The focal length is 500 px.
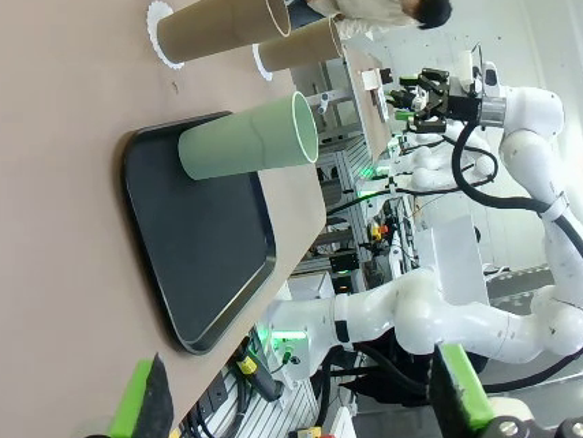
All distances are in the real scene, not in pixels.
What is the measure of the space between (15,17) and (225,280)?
422mm

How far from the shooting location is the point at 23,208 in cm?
35.5

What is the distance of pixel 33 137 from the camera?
37.4 centimetres

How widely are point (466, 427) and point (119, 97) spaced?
1.602ft

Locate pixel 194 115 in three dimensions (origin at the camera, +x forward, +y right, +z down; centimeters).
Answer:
(65.9, -13.3, -14.1)

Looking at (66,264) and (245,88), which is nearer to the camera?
(66,264)

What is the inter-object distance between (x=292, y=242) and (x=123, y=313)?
519 millimetres

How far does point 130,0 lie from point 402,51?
4944 mm

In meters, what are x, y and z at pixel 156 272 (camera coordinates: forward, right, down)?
(0.492, -0.137, 0.055)

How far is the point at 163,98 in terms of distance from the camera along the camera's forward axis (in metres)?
0.58

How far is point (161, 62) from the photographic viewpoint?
1.954ft

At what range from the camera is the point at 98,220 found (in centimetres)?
44.2

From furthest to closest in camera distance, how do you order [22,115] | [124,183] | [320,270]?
[320,270], [124,183], [22,115]

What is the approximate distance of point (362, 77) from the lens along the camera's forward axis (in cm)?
250.1

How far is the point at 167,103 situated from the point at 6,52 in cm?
25.7

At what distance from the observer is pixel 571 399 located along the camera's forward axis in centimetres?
343.0

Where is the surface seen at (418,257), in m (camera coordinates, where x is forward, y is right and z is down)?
(2.741, 0.716, 0.221)

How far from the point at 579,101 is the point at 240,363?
13.853 ft

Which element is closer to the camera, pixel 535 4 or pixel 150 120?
pixel 150 120

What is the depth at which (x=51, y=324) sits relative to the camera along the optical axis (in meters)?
0.36

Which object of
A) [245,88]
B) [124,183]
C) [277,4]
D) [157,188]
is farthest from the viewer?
[245,88]

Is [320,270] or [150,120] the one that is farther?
[320,270]

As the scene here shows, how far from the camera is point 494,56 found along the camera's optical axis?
15.633ft
